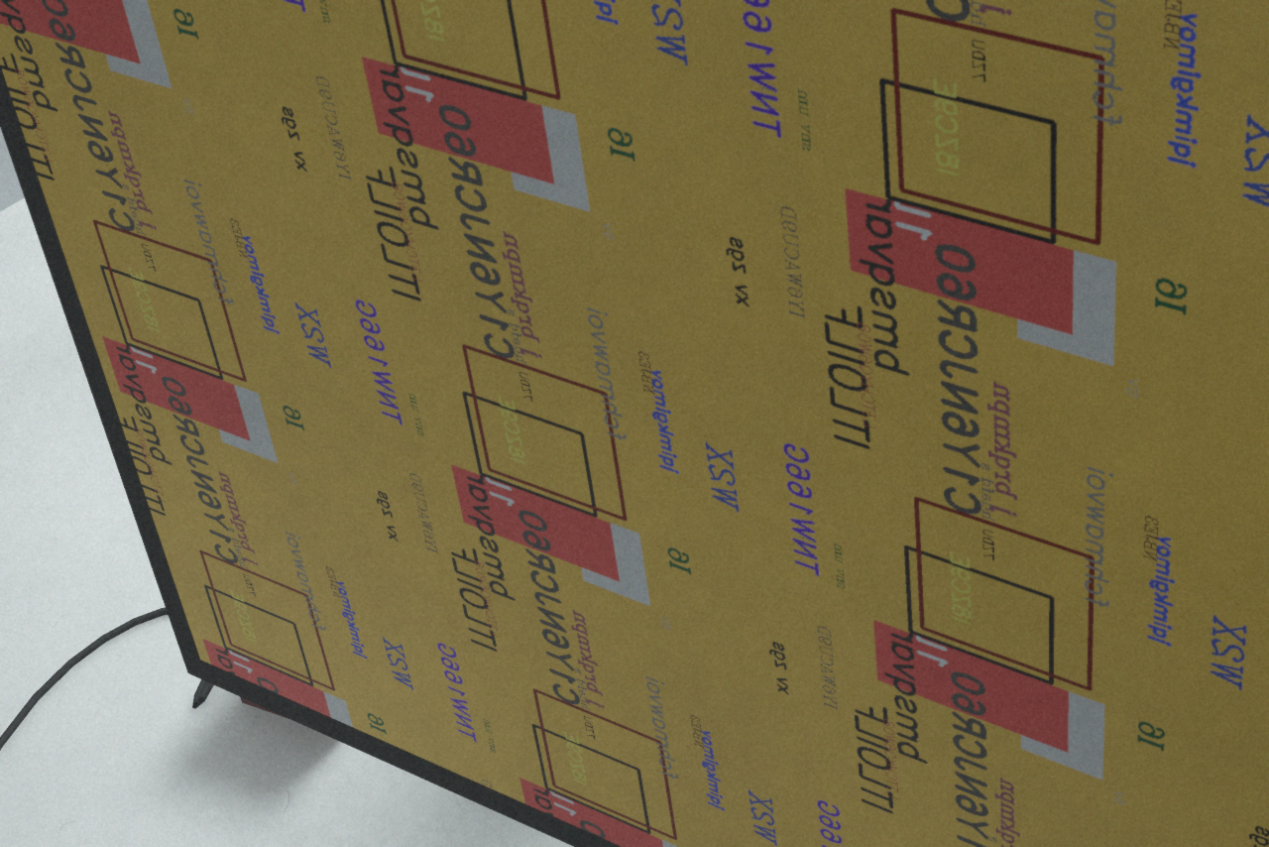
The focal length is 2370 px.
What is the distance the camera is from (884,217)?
0.445m

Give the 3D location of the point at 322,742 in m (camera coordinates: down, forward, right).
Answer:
(0.119, 0.884, -0.116)

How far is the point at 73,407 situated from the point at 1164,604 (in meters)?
0.684

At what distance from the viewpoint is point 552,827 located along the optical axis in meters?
0.661

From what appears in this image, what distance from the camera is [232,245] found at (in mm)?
572

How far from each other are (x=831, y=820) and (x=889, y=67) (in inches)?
8.88

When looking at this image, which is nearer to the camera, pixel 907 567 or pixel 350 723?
pixel 907 567

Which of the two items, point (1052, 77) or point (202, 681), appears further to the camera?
point (202, 681)

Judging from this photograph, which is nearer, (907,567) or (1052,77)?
(1052,77)

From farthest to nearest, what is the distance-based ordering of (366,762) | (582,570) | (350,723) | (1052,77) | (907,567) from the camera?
(366,762) > (350,723) > (582,570) > (907,567) > (1052,77)

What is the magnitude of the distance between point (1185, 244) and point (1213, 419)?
0.038m

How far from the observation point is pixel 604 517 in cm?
55.5

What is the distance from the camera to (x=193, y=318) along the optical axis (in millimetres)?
602

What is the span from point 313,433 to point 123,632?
36.6 centimetres

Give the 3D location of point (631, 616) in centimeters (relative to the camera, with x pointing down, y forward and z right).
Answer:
(4.7, 57.4, -0.1)

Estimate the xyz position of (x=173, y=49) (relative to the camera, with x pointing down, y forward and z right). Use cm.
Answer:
(-8.5, 53.7, -10.4)

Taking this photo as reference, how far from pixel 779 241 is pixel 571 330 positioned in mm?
70

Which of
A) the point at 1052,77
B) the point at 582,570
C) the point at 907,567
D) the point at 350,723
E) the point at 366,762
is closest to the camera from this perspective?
the point at 1052,77

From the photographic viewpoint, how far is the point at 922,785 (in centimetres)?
55.0

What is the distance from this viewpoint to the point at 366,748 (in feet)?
2.278

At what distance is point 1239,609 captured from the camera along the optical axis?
1.499 feet

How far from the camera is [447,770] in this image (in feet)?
2.214

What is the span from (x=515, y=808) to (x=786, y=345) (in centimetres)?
23.1
